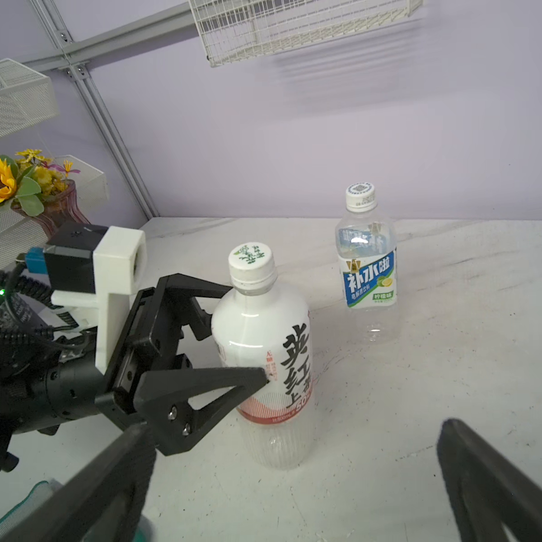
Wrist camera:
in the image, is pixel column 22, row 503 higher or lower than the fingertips In the image, pixel column 22, row 503 appears lower than the fingertips.
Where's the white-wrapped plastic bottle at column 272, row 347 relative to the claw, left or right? The answer is left.
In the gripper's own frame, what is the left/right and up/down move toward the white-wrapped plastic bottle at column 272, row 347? It's 15 mm to the left and 49 mm down.
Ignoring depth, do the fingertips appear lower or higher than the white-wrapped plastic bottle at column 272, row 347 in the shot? In the shot, the fingertips appear lower than the white-wrapped plastic bottle at column 272, row 347.
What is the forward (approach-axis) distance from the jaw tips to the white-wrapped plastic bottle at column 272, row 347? It's 96 mm.
